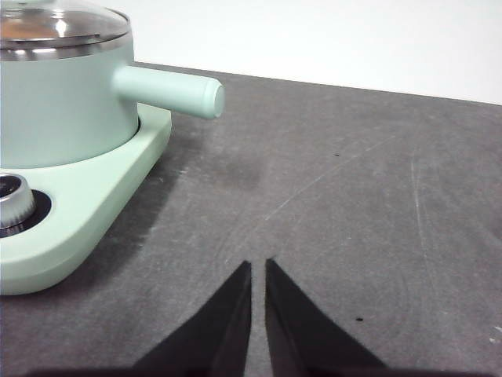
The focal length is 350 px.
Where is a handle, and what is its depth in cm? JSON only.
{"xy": [198, 96], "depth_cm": 26.6}
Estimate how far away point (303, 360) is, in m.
0.068
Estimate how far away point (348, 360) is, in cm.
6.8
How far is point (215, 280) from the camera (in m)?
0.268
